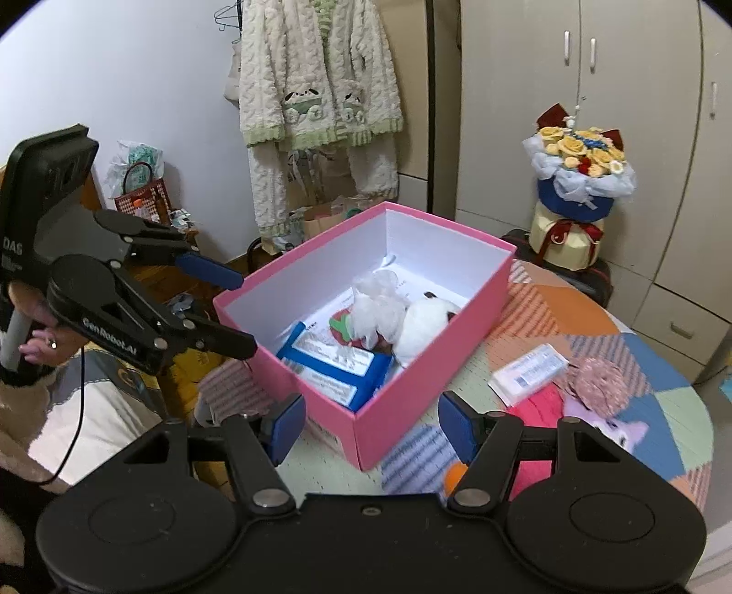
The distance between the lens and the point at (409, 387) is 270 mm.
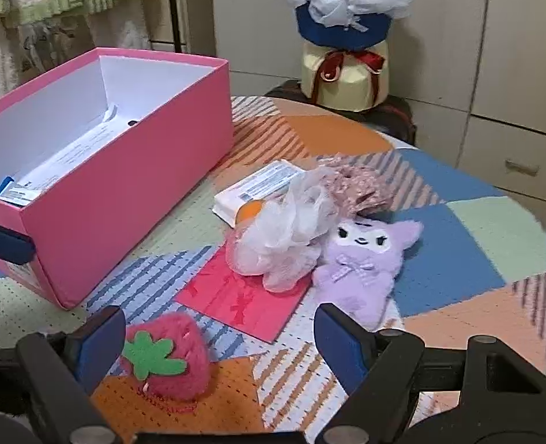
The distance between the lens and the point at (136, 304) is 326 mm.
